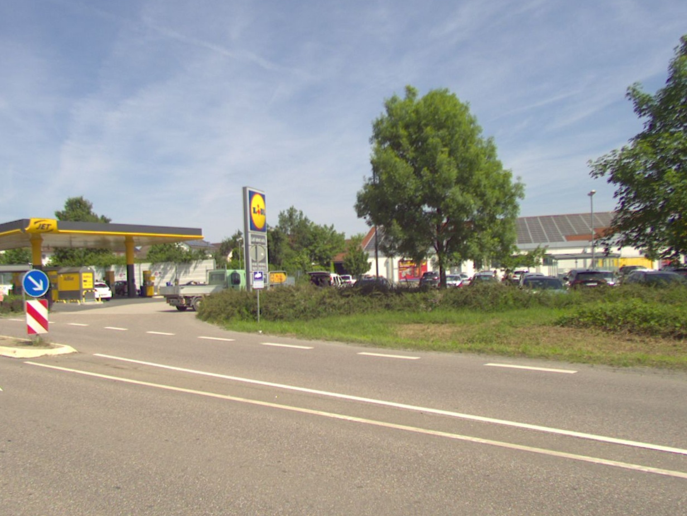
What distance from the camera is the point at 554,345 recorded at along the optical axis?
13.5 metres

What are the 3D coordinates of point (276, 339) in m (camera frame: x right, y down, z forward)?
(-1.98, 2.32, 16.16)

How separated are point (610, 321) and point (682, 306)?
3595mm

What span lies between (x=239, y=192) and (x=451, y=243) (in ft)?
36.9

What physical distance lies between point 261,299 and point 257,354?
839 cm

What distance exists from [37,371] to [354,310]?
1159 cm

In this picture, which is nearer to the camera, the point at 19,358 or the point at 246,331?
the point at 19,358

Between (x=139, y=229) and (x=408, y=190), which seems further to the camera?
(x=139, y=229)

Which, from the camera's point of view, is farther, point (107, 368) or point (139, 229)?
point (139, 229)

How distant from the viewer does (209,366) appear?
10.6 metres

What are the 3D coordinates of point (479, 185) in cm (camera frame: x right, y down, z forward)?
(440, -229, 1889)

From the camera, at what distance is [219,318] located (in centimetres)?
2168

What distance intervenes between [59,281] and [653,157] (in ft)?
124

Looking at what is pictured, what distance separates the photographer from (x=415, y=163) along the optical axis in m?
18.9

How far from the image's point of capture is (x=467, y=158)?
1872cm

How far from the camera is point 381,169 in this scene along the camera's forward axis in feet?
64.3

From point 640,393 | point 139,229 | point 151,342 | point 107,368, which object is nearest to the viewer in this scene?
point 640,393

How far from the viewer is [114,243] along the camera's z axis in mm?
46976

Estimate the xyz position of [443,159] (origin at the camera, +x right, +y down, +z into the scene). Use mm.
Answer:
(3075, -2958, 17987)

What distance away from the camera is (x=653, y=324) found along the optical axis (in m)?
14.1

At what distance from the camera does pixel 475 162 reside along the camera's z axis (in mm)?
18982

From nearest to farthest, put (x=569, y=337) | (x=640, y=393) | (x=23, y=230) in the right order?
(x=640, y=393)
(x=569, y=337)
(x=23, y=230)

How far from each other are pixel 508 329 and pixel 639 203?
10.1 meters
